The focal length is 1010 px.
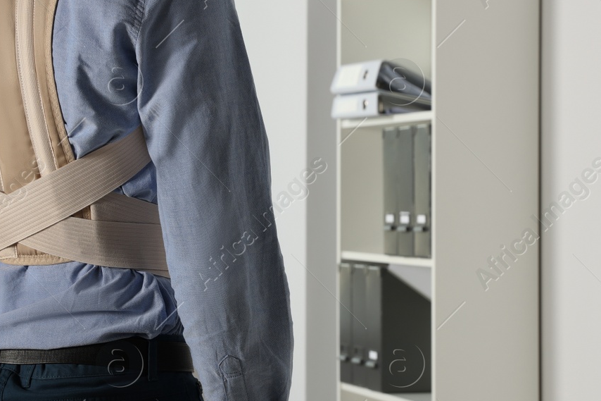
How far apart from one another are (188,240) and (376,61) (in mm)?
1813

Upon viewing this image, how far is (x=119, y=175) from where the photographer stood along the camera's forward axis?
942 millimetres

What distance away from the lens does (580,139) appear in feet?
8.03

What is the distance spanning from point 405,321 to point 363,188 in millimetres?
417

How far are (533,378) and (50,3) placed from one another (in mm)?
1939

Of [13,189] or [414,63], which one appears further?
[414,63]

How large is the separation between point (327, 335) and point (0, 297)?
2.25 m

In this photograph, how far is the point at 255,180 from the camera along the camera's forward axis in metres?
0.96

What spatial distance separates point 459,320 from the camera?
2478 mm

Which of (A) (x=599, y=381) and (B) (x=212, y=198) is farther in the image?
(A) (x=599, y=381)

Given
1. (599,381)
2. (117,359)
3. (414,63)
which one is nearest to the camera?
(117,359)

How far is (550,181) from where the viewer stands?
8.37 feet

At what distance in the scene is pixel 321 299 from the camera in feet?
10.3

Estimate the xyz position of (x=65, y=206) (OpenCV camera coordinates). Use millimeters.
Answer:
(-218, 5, 922)

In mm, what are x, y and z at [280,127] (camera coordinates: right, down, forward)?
(-66, -234, 3256)

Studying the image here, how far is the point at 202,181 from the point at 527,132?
1.79 m

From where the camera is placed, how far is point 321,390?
10.3 ft

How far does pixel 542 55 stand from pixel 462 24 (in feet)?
0.79

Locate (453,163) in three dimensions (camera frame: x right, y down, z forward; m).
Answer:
(0.38, -0.09, 2.50)

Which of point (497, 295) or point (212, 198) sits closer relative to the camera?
point (212, 198)

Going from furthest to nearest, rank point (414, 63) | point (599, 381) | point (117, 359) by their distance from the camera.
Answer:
point (414, 63)
point (599, 381)
point (117, 359)

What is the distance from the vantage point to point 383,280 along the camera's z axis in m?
2.66

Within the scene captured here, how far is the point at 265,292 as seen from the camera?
3.14 ft
